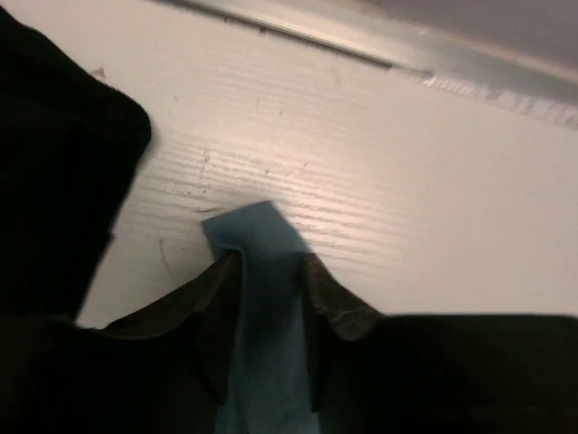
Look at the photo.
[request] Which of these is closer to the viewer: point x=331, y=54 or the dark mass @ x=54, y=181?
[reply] the dark mass @ x=54, y=181
